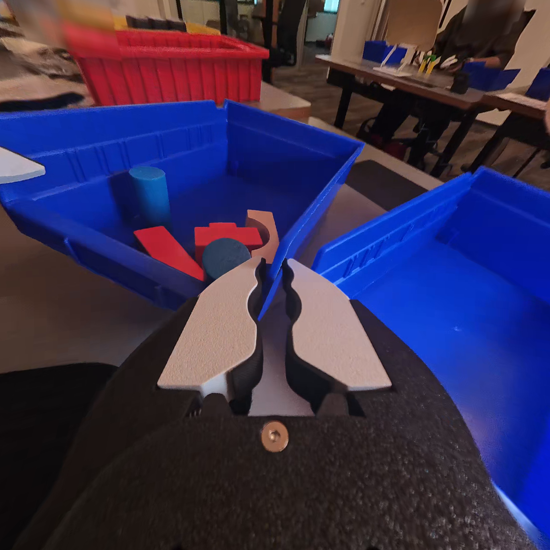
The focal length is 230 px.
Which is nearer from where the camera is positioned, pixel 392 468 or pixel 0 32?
pixel 392 468

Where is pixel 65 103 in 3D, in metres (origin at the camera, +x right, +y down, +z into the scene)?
(-0.439, -0.359, 0.483)

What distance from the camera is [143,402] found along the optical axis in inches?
2.35

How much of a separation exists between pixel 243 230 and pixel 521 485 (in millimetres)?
294

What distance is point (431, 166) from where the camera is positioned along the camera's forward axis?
1.909 metres

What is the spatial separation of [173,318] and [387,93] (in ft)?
6.824

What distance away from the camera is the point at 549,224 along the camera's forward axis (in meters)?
0.255

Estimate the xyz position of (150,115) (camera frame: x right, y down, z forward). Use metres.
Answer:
(-0.128, -0.163, 0.236)

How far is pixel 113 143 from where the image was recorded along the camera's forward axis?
214mm

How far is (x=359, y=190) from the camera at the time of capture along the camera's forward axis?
0.426 metres

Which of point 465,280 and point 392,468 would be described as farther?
point 465,280

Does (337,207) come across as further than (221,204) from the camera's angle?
Yes

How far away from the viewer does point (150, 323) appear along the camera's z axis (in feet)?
0.737

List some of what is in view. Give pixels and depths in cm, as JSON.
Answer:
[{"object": "bin", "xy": [282, 154], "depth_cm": 33.1}, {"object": "red ribbed crate", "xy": [166, 71], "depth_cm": 49.3}, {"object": "standing cylinder", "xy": [150, 196], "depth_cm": 21.3}, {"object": "arch", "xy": [263, 218], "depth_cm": 24.5}]

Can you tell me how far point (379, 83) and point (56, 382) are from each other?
2.196m

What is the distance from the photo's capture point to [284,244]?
129mm

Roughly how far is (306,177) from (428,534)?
1.153 ft

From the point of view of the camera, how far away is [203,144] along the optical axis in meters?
0.313
